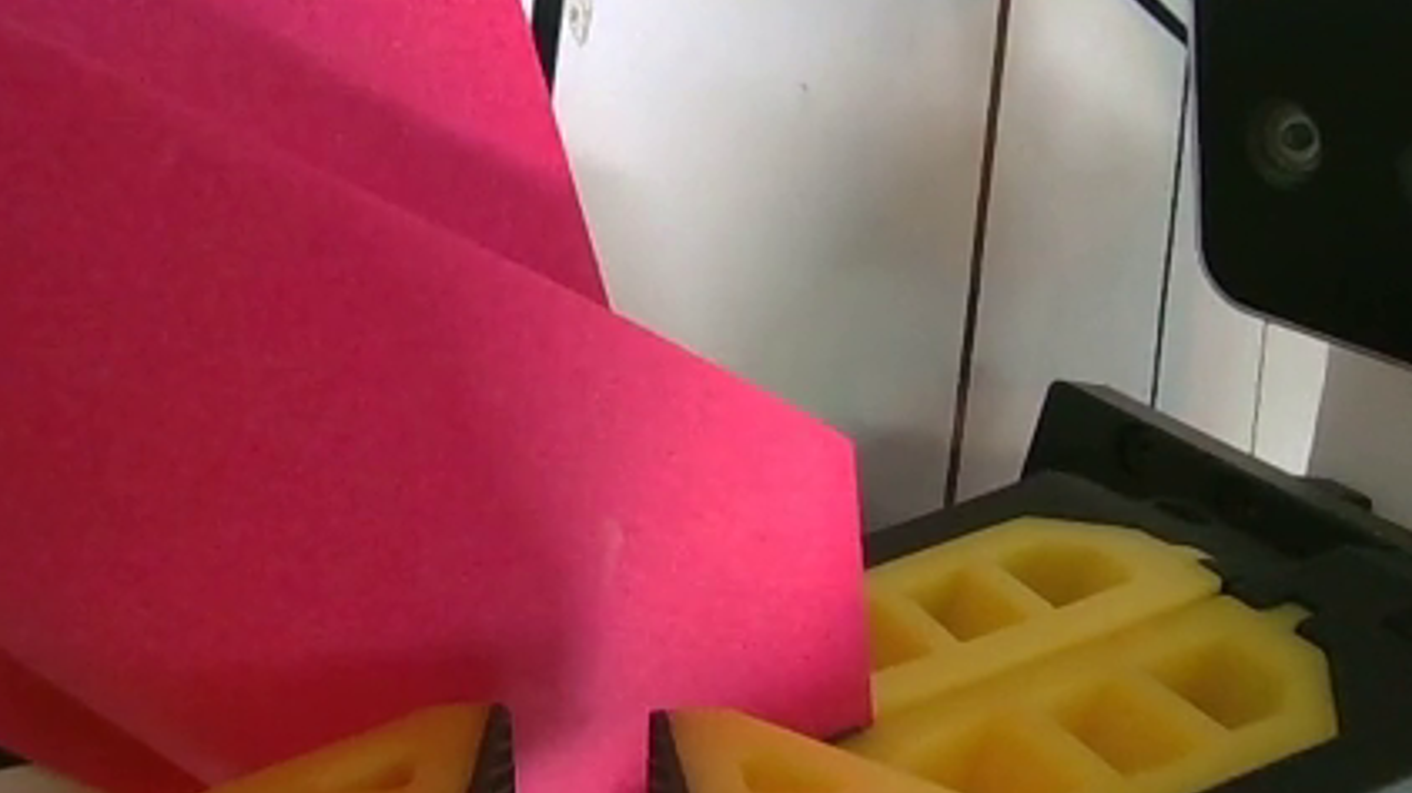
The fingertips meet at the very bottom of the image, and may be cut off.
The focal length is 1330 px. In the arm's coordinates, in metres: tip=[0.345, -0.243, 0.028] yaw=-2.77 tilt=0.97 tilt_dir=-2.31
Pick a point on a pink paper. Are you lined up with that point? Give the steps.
Pink paper: at (276, 463)
Spot straight below the gripper: (533, 750)
Gap right in the picture ≈ -0.020 m
Gap up in the picture ≈ 0.024 m
Picture right, in the arm's axes = (cos(yaw), sin(yaw)) = (cos(-2.77), sin(-2.77)) = (-0.932, -0.363)
Picture up, in the arm's axes = (-sin(yaw), cos(yaw)) = (0.363, -0.932)
Move = gap right × picture right + gap up × picture up = -0.020 × (-0.932, -0.363) + 0.024 × (0.363, -0.932) = (0.027, -0.015) m
Goal = tip + move = (0.345, -0.243) + (0.027, -0.015) = (0.372, -0.258) m
Distance to move = √(0.027² + (-0.015)²) = 0.031 m
Lined up (within 0.02 m)? 0.031 ≥ 0.02, so no
